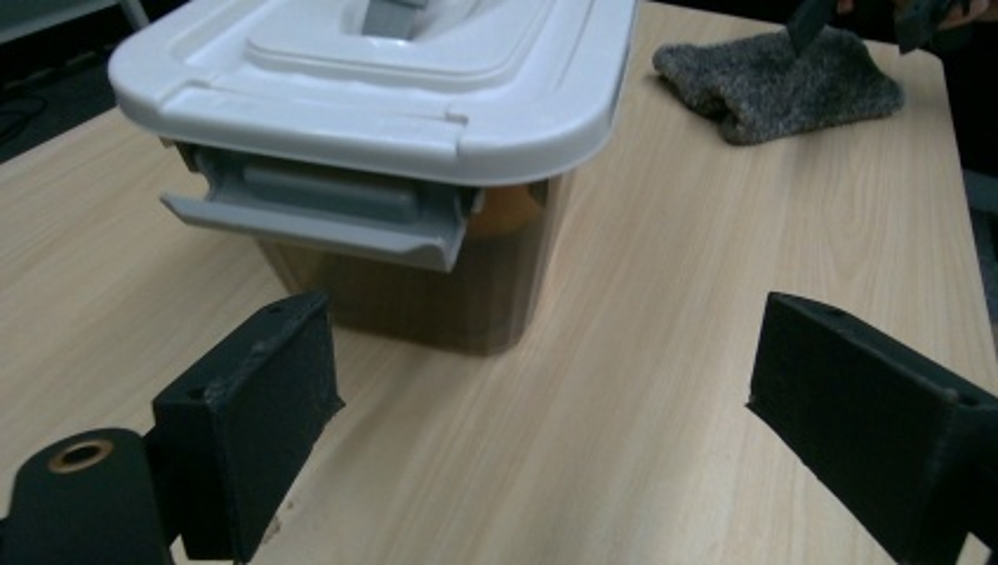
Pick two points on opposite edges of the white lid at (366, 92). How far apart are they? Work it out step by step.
True size ≈ 15.4 cm
Edges: (116, 92), (617, 92)
Size in pixels = 617 - 116 = 501 px
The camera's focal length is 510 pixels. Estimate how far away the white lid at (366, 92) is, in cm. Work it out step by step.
Distance = focal length × true size / size in pixels = 510 × 15.4 / 501 = 15.7 cm
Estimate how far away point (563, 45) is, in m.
0.189
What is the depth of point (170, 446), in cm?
6.3
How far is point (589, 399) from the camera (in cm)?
23.6
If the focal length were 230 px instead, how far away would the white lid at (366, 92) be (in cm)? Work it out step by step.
Distance = focal length × true size / size in pixels = 230 × 15.4 / 501 = 7.1 cm
